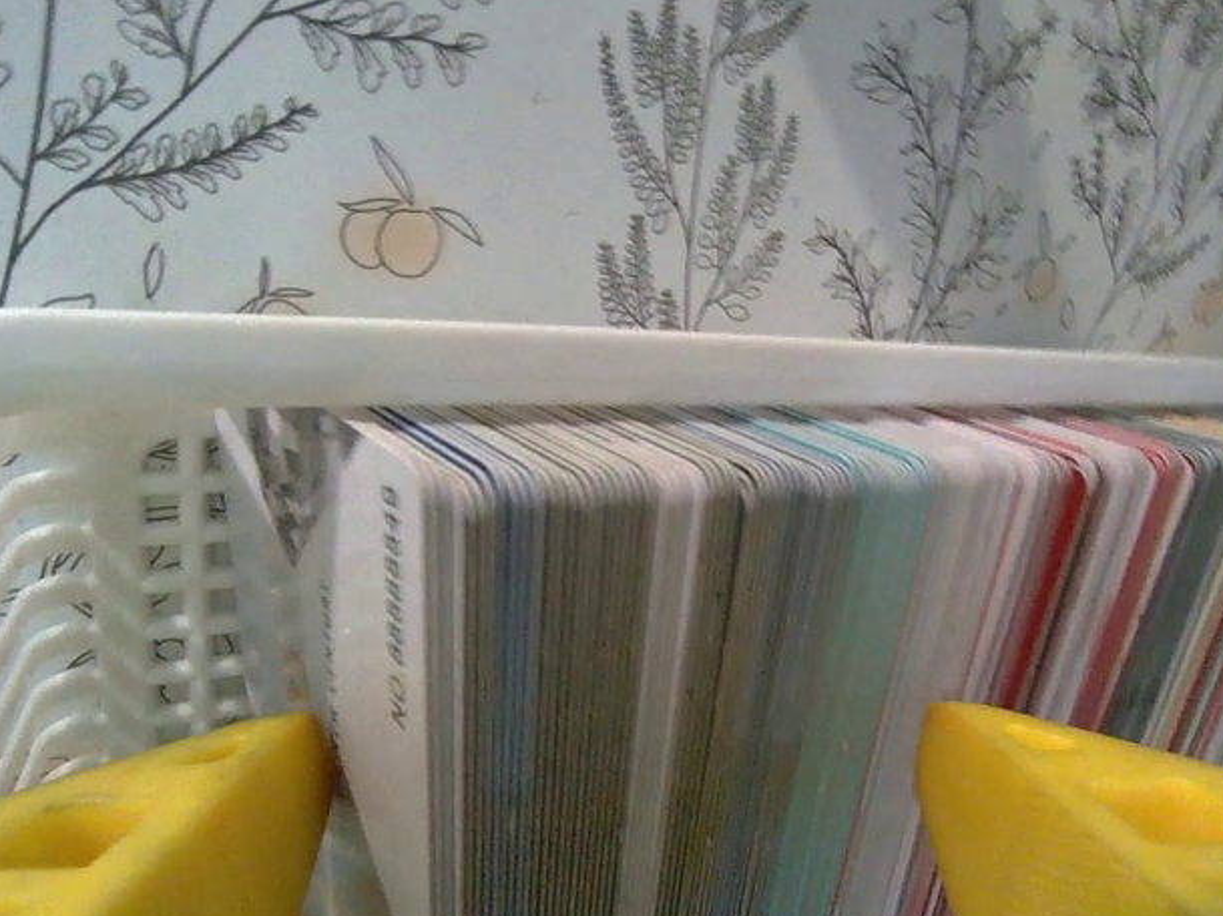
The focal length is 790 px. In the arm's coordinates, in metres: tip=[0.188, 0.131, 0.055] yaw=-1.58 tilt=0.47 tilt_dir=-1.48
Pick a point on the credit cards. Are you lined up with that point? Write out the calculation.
Credit cards: pixel (651, 627)
Going straight down, the gripper lands at: (624, 744)
Gap right in the image: about -0.002 m
Gap up in the image: about 0.024 m
Image right, in the arm's axes = (cos(yaw), sin(yaw)) = (cos(-1.58), sin(-1.58)) = (-0.009, -1.000)
Image up, in the arm's axes = (-sin(yaw), cos(yaw)) = (1.000, -0.009)
Move = gap right * image right + gap up * image up = -0.002 * (-0.009, -1.000) + 0.024 * (1.000, -0.009) = (0.024, 0.002) m
New position = tip + move = (0.188, 0.131) + (0.024, 0.002) = (0.212, 0.133) m
Length of the move = sqrt(0.024^2 + 0.002^2) = 0.024 m
Lined up (within 0.02 m)? 0.024 >= 0.02, so no
